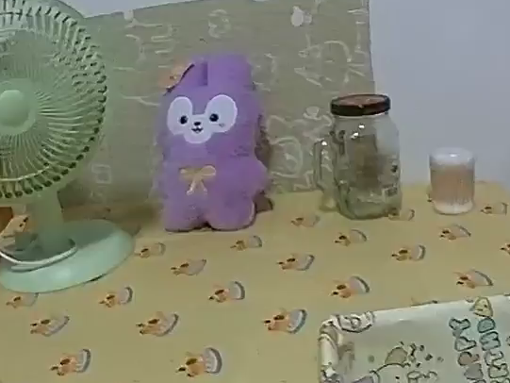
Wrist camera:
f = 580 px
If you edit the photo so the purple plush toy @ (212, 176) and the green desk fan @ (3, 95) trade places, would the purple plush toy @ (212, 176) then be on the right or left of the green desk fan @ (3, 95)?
Left.

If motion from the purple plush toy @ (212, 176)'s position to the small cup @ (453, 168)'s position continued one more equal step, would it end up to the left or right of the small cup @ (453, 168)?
Right.

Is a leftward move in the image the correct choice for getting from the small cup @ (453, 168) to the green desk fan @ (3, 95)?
Yes.

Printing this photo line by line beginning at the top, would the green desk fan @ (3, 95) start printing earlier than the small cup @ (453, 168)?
Yes.

